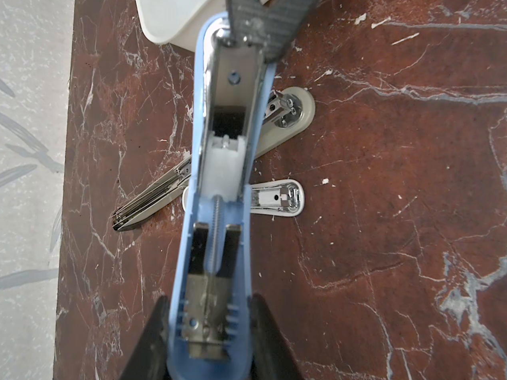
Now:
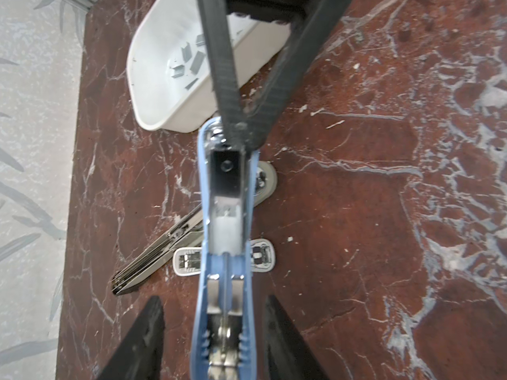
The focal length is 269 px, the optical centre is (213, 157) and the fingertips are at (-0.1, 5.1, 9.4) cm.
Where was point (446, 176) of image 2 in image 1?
out of view
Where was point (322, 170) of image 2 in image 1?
[379, 99]
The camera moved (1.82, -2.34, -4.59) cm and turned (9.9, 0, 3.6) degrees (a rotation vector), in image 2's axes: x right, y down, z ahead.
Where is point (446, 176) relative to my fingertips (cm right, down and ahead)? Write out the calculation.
Same point in image 1: out of view, so can't triangulate
Estimated depth ≈ 18.4 cm
Right of the camera = (x - centre x) × depth / focal length = (446 - 213) × 18.4 / 269 = 15.9 cm
Down from the camera = (y - centre y) × depth / focal length = (176 - 157) × 18.4 / 269 = 1.3 cm
From the fingertips = (right, down, depth) - fingertips = (15.9, 1.3, 18.4) - (-0.1, 5.1, 9.4) = (16.0, -3.8, 9.0) cm
Between the fingers? no
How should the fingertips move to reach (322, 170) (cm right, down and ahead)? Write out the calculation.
Same point in image 1: (379, 99)
Lens distortion: small
With the camera's turn undone = (379, 99) rotated by (-9.9, 0, -3.6) degrees = (372, 136)
Disparity in x = 372 - 322 = 50 px
Pixels from centre = 372 - 213 = 159 px
Depth = (focal length × move right - pixels from centre × move ahead) / disparity = (269 × 1.82 - 159 × (-4.59)) / 50 = (489.58 - (-729.81)) / 50 = 1219.39 / 50 = 24.4 cm
Right of the camera = (x - centre x) × depth / focal length = (322 - 213) × 24.4 / 269 = 9.9 cm
Down from the camera = (y - centre y) × depth / focal length = (170 - 157) × 24.4 / 269 = 1.2 cm
From the fingertips = (right, down, depth) - fingertips = (9.9, 1.2, 24.4) - (-0.1, 5.1, 9.4) = (10.0, -3.9, 15.0) cm
Between the fingers? no
